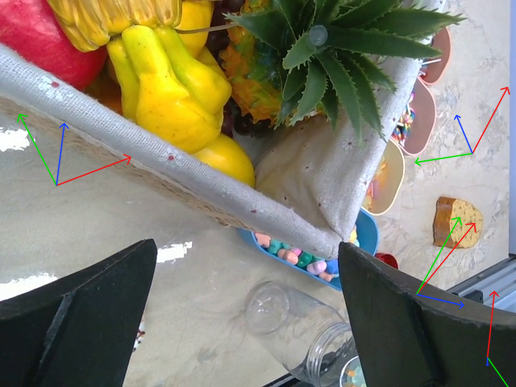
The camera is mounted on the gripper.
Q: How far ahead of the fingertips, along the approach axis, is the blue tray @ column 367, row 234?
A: 15.6 cm ahead.
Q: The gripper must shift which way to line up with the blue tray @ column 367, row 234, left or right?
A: Pretty sure it's right.
